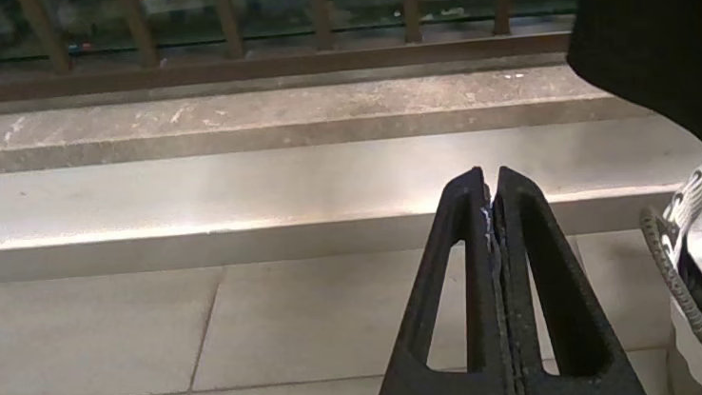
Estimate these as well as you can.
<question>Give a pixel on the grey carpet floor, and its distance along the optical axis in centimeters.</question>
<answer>I don't see any grey carpet floor in this image.</answer>
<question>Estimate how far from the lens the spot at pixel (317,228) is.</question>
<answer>It's about 99.4 centimetres away.</answer>
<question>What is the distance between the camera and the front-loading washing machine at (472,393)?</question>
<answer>No front-loading washing machine in view, so I can't say.</answer>
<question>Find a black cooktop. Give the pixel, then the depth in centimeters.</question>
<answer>There isn't a black cooktop in this view.</answer>
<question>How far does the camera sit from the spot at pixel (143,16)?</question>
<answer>That's 90.7 centimetres.</answer>
